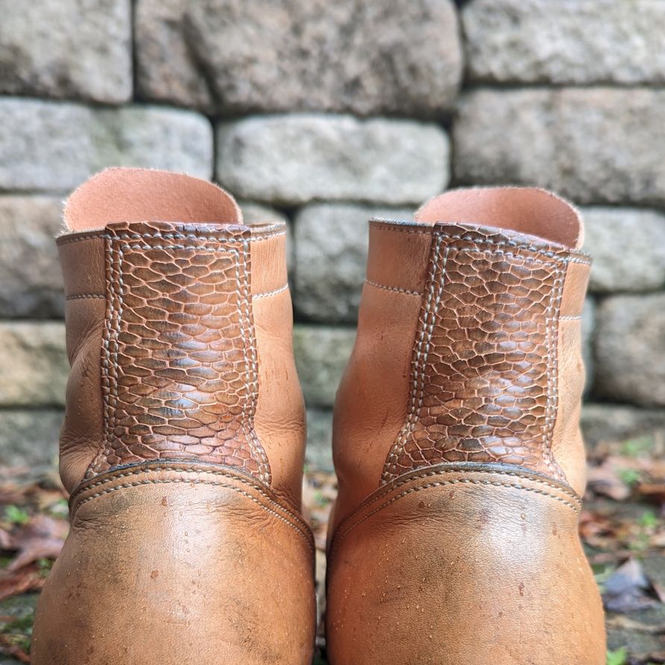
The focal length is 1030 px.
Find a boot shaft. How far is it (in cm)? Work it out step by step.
Location: (467, 343)
Edges: (342, 517), (532, 191)
Apparent size = √((532 - 342)² + (517 - 191)²) = 377 px
True size ≈ 11.6 cm
Distance = focal length × true size / apparent size = 1030 × 11.6 / 377 = 31.7 cm
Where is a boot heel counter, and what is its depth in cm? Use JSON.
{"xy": [467, 621], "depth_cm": 29.3}
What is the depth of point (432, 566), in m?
0.302
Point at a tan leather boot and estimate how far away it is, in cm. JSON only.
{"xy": [174, 543], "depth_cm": 29.2}
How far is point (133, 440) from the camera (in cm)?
30.3
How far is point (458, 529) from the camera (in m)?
0.302
